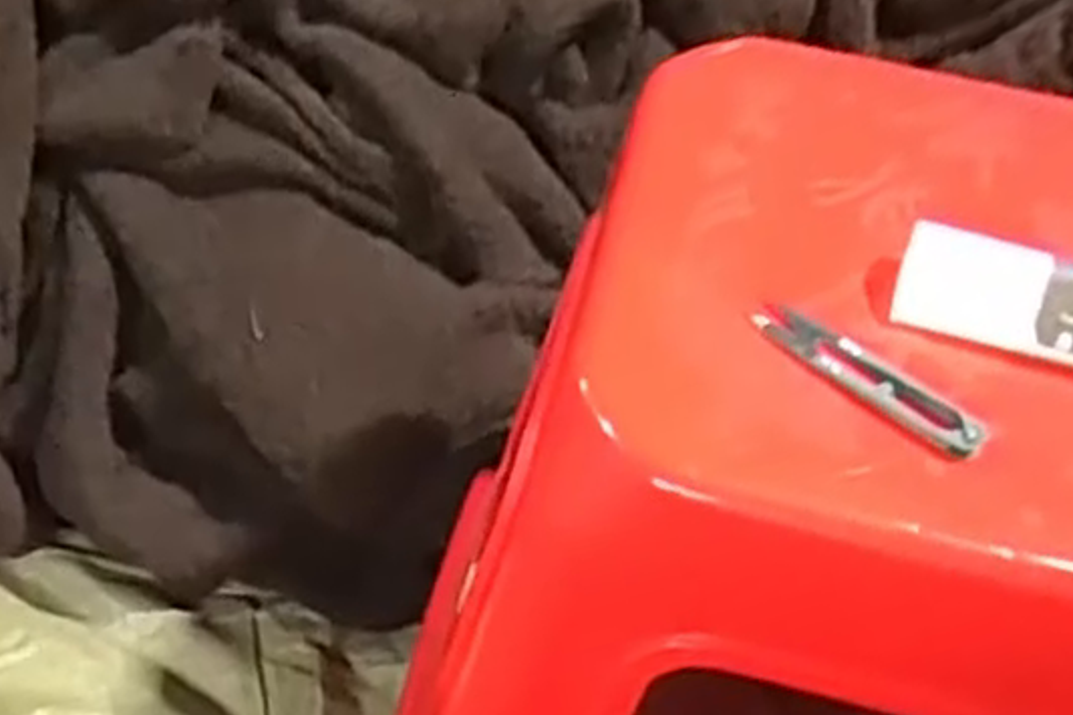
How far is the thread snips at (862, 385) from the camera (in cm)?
55.4
